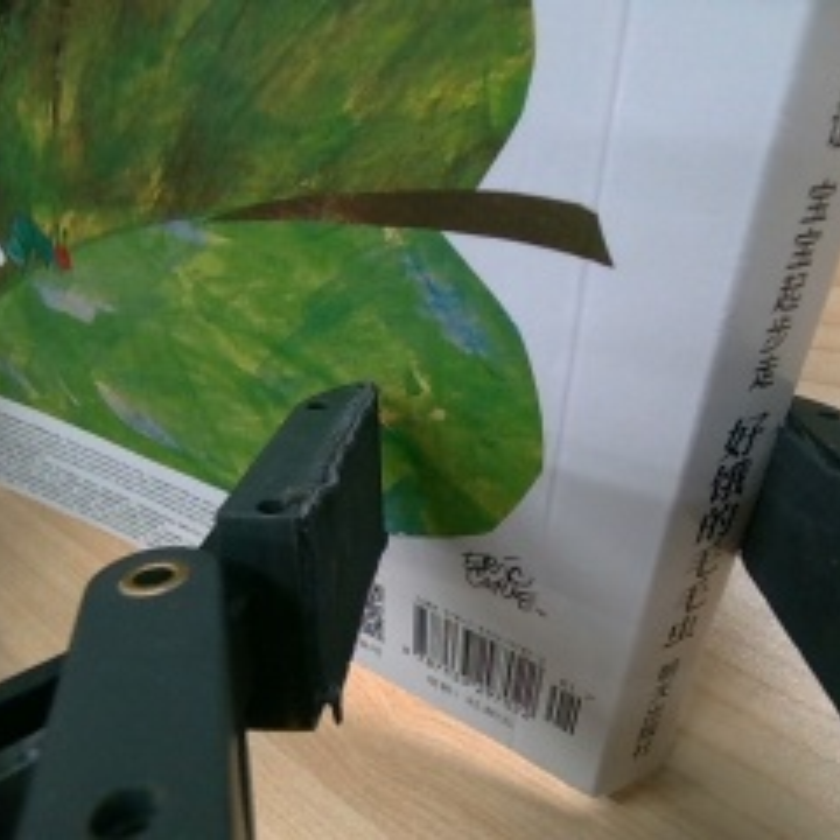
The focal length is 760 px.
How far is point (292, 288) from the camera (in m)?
0.091
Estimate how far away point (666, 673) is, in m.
0.098
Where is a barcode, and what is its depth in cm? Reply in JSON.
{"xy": [456, 649], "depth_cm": 11.1}
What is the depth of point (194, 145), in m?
0.089
